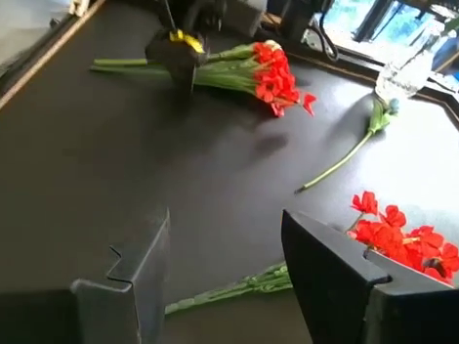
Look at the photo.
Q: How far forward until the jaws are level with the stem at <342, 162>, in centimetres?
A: 28.9 centimetres forward.
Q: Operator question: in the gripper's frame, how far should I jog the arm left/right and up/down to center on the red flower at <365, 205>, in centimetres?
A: Move 14.7 centimetres right and 9.2 centimetres down.
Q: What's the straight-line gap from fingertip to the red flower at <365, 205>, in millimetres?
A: About 259 millimetres straight-line.
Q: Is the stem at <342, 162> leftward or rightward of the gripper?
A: For the stem at <342, 162>, it's right.
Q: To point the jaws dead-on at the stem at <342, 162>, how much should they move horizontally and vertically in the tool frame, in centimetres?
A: Go 15.9 centimetres right and 8.1 centimetres down.
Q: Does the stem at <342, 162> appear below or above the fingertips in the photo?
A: The stem at <342, 162> appears above the fingertips in the photo.
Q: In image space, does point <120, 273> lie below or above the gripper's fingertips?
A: In the camera image, point <120, 273> is below the gripper's fingertips.
